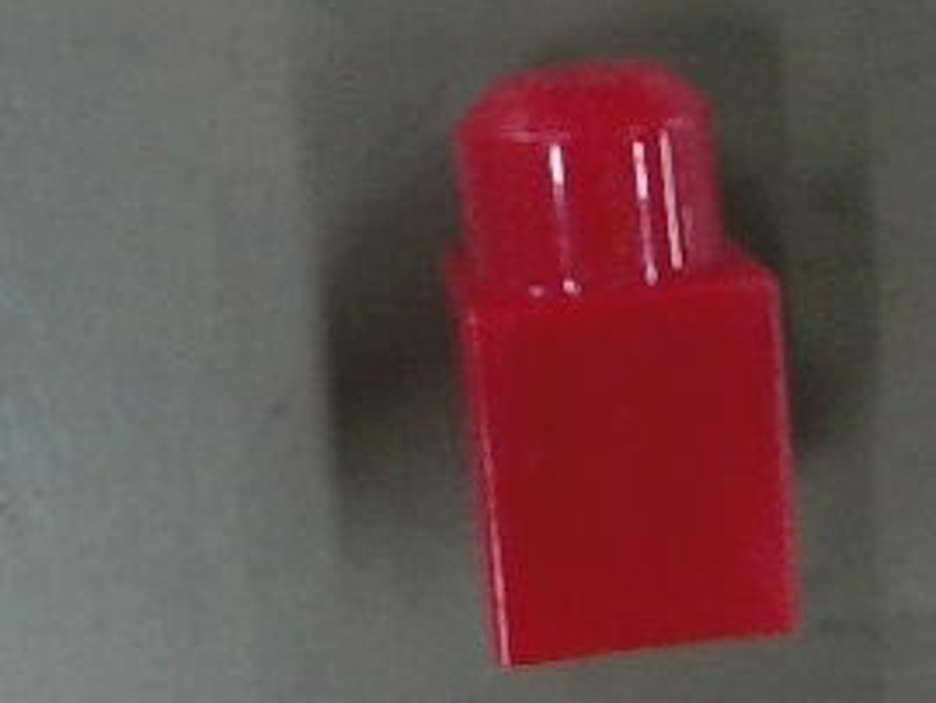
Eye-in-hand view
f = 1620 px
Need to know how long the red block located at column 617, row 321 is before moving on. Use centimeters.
Approximately 5.9 centimeters.
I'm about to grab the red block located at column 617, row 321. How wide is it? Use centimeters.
About 3.1 centimeters across.
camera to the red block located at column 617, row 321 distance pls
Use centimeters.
That's 15.7 centimeters.
